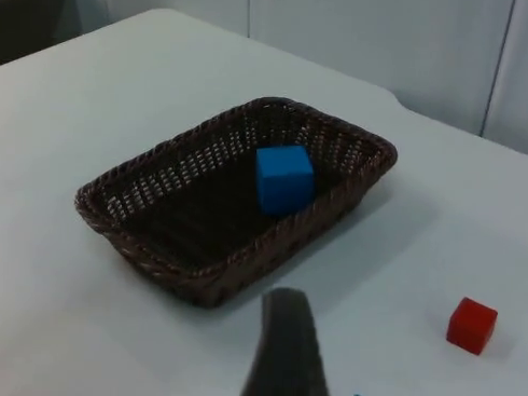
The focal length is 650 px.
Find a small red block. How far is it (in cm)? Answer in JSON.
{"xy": [472, 325], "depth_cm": 53.5}
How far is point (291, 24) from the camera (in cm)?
99.4
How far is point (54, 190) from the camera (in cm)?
74.6
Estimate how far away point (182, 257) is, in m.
0.633
